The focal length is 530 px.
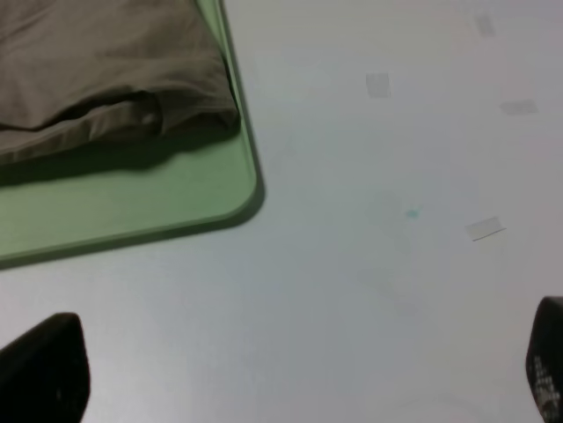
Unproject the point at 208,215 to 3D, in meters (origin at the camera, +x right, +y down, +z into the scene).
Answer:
(-0.054, 0.005, 0.401)

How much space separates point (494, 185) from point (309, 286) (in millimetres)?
167

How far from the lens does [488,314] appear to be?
1.186 ft

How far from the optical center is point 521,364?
0.344 metres

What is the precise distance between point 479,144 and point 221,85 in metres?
0.216

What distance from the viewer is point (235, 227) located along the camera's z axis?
402mm

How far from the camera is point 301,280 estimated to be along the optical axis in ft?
1.240

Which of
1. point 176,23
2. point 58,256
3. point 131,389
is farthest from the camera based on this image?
point 176,23

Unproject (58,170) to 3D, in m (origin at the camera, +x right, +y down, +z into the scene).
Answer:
(-0.178, -0.031, 0.432)

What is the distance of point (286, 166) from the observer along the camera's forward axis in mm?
430

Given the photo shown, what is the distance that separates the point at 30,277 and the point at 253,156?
188mm

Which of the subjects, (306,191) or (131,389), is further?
(306,191)

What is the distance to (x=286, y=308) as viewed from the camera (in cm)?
36.7

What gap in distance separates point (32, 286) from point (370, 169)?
266 millimetres

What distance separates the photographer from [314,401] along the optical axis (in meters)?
0.335

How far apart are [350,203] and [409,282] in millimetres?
75

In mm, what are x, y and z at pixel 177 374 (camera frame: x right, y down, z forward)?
(-67, 106, 346)

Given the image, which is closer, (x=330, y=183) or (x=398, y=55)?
(x=330, y=183)

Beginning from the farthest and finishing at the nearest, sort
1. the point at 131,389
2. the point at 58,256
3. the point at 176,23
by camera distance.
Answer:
the point at 176,23 → the point at 58,256 → the point at 131,389

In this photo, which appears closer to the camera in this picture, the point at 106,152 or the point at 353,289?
the point at 353,289

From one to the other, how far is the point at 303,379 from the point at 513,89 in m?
0.308

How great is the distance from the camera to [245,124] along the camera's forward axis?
17.84 inches

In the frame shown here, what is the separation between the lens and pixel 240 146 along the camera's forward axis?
1.440 ft
